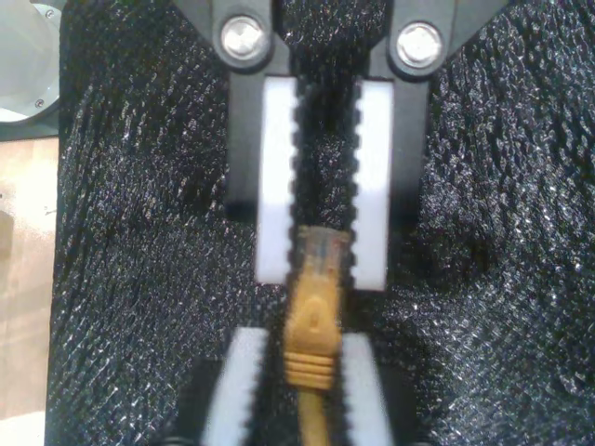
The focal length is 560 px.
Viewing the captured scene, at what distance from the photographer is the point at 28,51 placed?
50.6 cm

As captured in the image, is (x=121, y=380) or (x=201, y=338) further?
(x=201, y=338)

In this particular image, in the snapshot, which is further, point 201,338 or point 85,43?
point 85,43

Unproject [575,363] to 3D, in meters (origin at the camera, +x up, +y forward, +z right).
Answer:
(-0.089, 0.355, 0.168)

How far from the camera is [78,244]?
0.419 meters

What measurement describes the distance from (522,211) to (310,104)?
6.39 inches

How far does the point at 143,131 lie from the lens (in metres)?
0.422

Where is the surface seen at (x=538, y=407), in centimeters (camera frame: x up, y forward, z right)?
(-11.5, 35.2, 14.5)

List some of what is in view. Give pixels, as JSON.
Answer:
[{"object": "plug", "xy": [322, 252]}]

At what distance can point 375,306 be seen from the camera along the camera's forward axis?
0.378 m

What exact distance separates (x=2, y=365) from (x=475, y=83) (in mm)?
453

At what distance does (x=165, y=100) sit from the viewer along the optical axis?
0.423 metres

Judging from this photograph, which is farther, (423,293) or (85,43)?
(85,43)

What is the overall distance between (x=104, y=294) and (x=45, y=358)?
13.2cm

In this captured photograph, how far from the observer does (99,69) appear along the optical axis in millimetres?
436

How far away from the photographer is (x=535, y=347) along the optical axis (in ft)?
1.181

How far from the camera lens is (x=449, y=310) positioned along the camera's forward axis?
1.220ft

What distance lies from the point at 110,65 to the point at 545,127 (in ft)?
1.045
